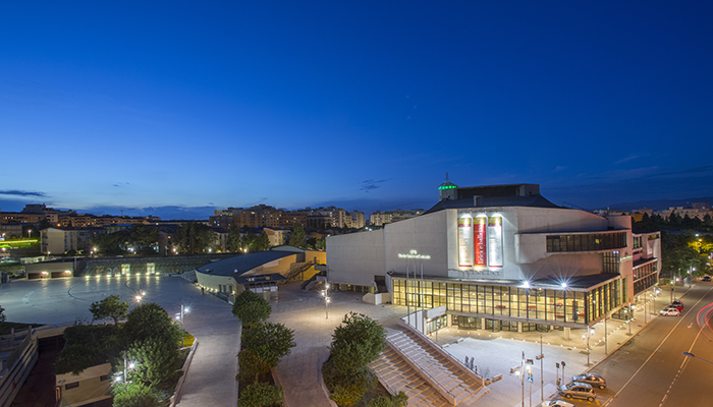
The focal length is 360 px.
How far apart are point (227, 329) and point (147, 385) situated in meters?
11.3

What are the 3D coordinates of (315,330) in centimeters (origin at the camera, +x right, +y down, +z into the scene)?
(-378, 1161, 3288)

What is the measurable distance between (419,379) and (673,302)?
44.3 metres

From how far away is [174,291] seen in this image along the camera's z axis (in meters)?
54.8

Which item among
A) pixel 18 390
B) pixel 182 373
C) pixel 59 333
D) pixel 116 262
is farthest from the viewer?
pixel 116 262

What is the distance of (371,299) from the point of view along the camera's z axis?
141ft

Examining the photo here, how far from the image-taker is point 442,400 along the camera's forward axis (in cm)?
2464

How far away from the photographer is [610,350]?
33.8m

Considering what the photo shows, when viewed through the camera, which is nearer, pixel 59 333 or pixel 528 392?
pixel 528 392

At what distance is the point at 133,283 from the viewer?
212ft

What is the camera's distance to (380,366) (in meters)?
26.6

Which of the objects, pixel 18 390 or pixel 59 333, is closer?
pixel 18 390

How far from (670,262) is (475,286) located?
52.1m

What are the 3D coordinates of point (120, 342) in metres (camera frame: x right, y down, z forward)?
(-17.49, 10.31, 26.64)

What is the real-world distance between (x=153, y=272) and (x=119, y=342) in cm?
5886

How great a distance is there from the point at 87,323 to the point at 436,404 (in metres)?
35.3

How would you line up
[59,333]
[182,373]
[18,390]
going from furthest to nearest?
1. [59,333]
2. [18,390]
3. [182,373]

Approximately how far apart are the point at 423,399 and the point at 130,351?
1940cm

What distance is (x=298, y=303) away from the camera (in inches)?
1735

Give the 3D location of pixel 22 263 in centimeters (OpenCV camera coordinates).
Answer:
(-6909, 1234, 7438)

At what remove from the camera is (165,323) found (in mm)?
26891

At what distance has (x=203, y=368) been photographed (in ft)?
81.6

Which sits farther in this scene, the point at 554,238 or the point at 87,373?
the point at 554,238
